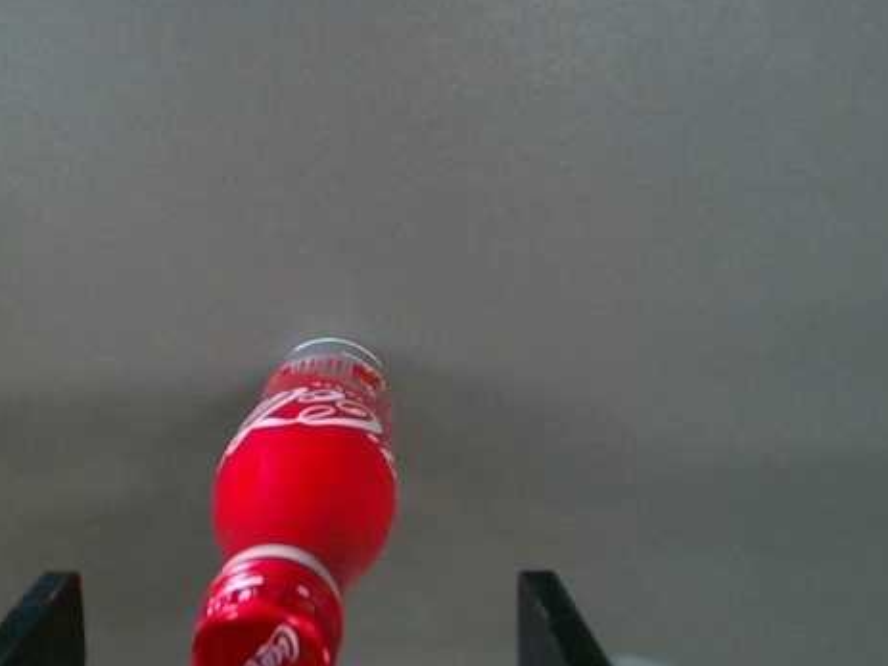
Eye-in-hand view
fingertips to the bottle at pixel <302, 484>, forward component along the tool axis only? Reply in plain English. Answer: Projected onto the approach axis, the distance from the fingertips to the bottle at pixel <302, 484> comes to 11 mm.
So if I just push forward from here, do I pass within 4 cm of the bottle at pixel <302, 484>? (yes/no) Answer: Yes
